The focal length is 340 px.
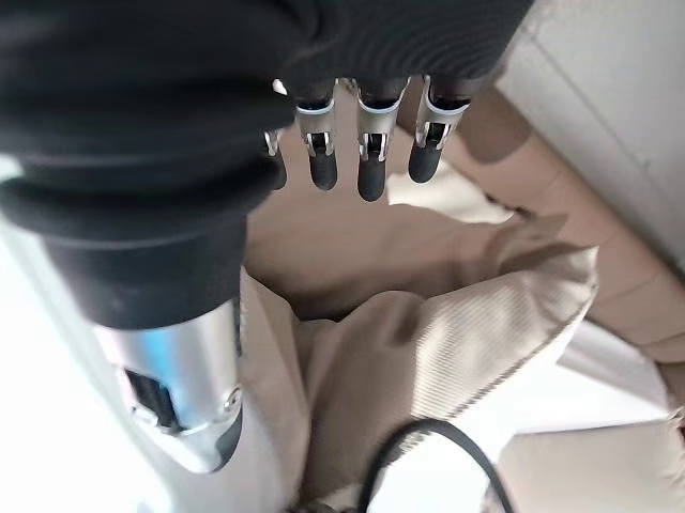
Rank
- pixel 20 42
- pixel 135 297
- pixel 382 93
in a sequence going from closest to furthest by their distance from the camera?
pixel 20 42
pixel 135 297
pixel 382 93

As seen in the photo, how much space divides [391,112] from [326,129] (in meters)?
0.029

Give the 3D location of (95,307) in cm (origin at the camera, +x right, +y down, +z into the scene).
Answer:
(-4.3, 0.6, 6.3)

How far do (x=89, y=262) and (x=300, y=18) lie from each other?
2.04 inches

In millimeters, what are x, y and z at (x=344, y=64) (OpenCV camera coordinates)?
(3, -41, 67)

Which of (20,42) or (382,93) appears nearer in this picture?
(20,42)

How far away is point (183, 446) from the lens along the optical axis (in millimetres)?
86

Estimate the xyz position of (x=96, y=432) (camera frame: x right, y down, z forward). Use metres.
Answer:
(-0.099, 0.069, 0.146)

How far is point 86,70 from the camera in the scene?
0.041 meters

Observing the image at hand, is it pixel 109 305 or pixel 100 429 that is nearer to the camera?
pixel 109 305

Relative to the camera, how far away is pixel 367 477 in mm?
197

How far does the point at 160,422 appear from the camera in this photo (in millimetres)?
80

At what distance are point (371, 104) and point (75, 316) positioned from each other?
157 millimetres

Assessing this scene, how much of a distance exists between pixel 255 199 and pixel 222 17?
0.027m

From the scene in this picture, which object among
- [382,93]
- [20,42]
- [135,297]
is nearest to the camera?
[20,42]

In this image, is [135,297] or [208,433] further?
[208,433]

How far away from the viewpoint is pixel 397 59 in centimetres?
6.9

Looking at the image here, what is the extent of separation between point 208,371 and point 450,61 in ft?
0.286

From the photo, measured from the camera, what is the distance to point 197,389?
0.078 m

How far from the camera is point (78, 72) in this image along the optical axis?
41 millimetres

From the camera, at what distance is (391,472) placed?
198 millimetres

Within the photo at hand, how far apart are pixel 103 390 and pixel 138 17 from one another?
0.510 ft

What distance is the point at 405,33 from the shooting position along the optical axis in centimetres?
6.4
